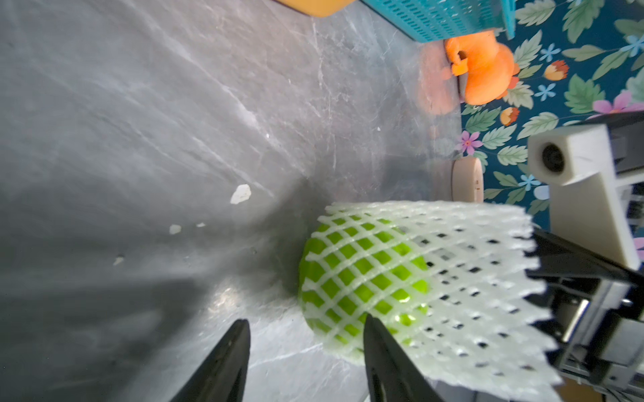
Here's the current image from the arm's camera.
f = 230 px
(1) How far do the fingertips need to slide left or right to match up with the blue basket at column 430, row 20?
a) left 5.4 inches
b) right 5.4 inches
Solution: b)
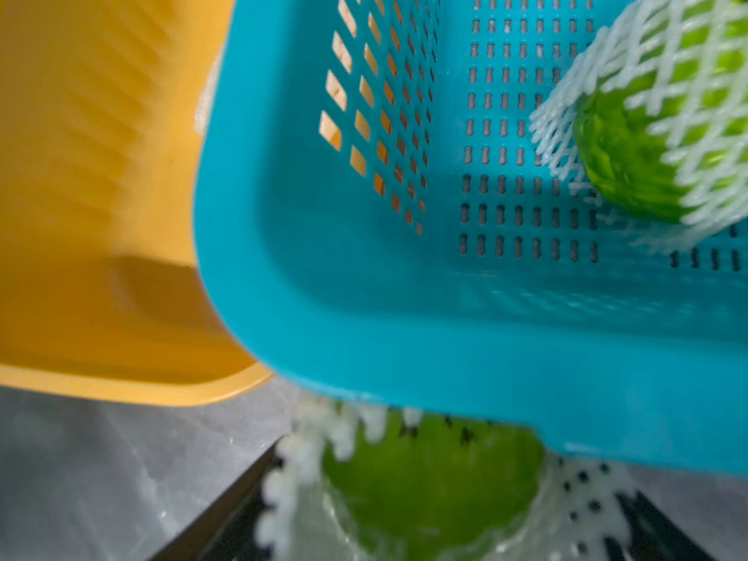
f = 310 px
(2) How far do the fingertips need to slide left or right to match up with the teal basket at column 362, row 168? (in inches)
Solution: left 0.7 inches
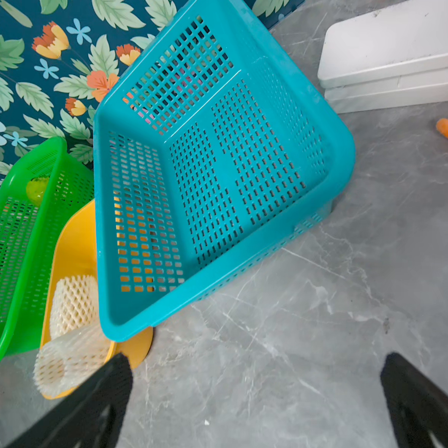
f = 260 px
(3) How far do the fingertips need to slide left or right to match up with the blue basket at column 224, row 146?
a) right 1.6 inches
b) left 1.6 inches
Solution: b)
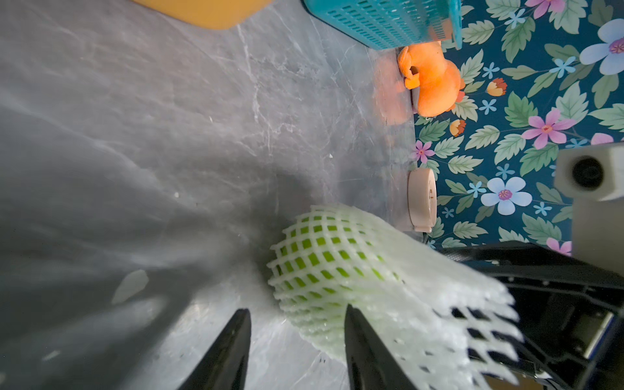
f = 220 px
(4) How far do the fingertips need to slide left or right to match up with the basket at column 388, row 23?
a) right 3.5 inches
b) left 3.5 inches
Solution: a)
